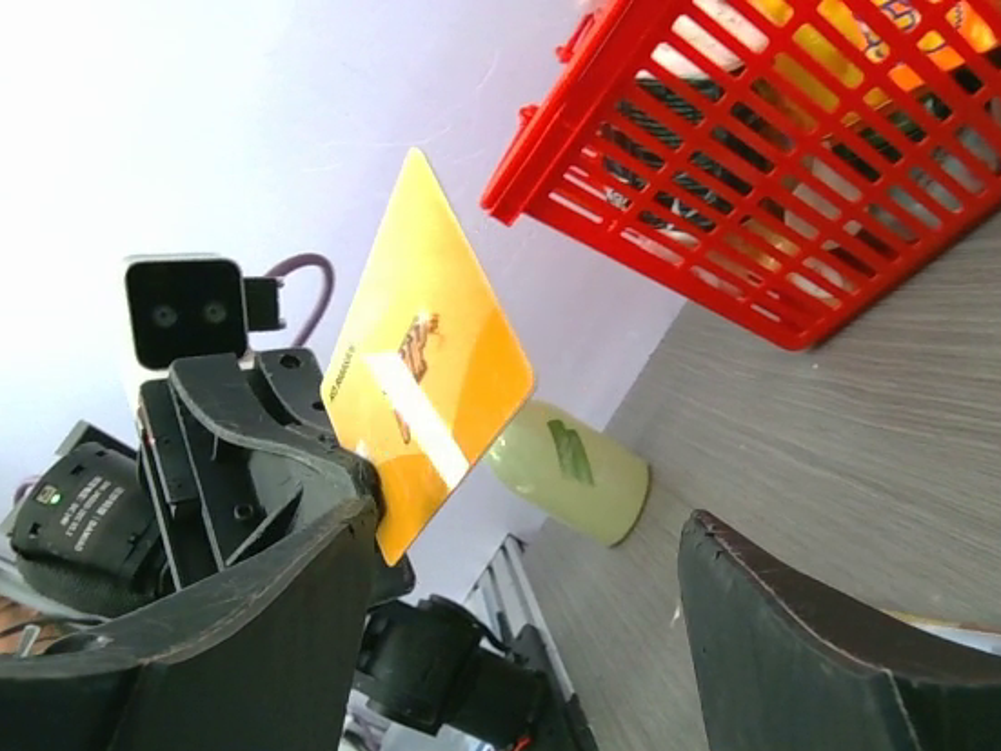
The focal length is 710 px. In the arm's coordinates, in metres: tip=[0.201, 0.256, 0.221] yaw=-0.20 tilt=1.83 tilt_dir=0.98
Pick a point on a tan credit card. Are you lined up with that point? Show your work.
Tan credit card: pixel (427, 377)
Going straight down, the gripper lands at: (523, 521)
Offset right in the image ≈ 0.011 m (as if seen from straight overhead; perspective puts the point's pixel left of the landing spot)
Offset up in the image ≈ 0.010 m
Image right, in the arm's axes = (cos(yaw), sin(yaw)) = (cos(-0.20), sin(-0.20)) = (0.980, -0.199)
Image up, in the arm's axes = (-sin(yaw), cos(yaw)) = (0.199, 0.980)
Move = offset right × image right + offset up × image up = 0.011 × (0.980, -0.199) + 0.010 × (0.199, 0.980) = (0.013, 0.008) m
Target = tip + move = (0.201, 0.256) + (0.013, 0.008) = (0.214, 0.264) m
Length of the move = √(0.013² + 0.008²) = 0.015 m
Lined up (within 0.02 m)? 0.015 < 0.02, so yes
